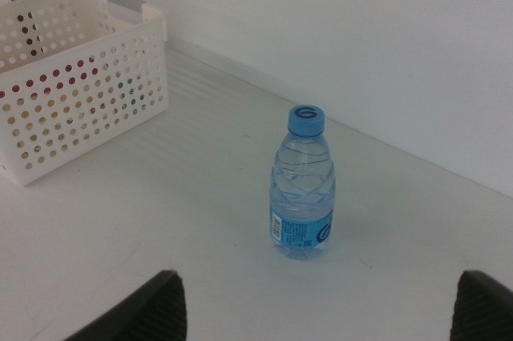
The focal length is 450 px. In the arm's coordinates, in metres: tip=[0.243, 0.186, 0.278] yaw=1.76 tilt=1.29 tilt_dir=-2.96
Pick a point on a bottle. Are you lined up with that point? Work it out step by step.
Bottle: pixel (302, 181)
Spot straight below the gripper: below the image
Gap right in the image ≈ 0.002 m
Gap up in the image ≈ 0.253 m
Image right, in the arm's axes = (cos(yaw), sin(yaw)) = (cos(1.76), sin(1.76)) = (-0.188, 0.982)
Image up, in the arm's axes = (-sin(yaw), cos(yaw)) = (-0.982, -0.188)
Move = gap right × image right + gap up × image up = 0.002 × (-0.188, 0.982) + 0.253 × (-0.982, -0.188) = (-0.249, -0.046) m
Goal = tip + move = (0.243, 0.186) + (-0.249, -0.046) = (-0.006, 0.140) m
Length of the move = √((-0.249)² + (-0.046)²) = 0.253 m
Lined up (within 0.02 m)? 0.253 ≥ 0.02, so no
